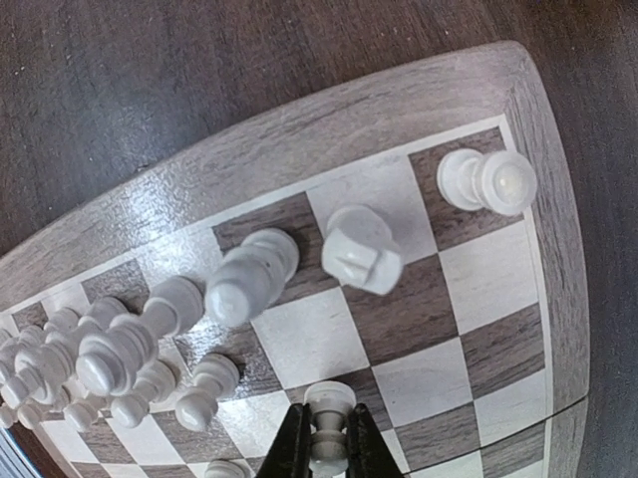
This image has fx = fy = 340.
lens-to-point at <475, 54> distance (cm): 8
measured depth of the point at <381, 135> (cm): 9
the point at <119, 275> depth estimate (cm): 10
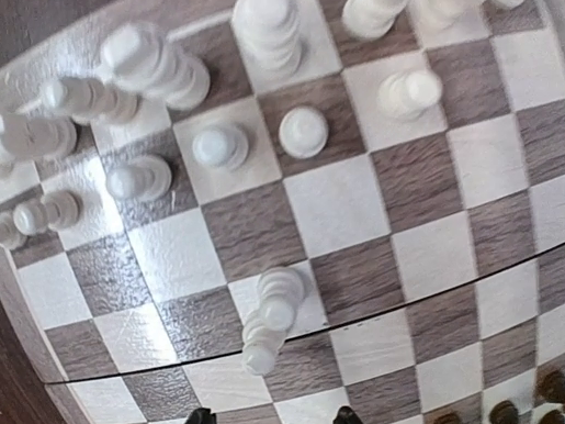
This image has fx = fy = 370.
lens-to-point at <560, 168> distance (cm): 12
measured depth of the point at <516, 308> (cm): 13
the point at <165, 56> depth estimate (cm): 8
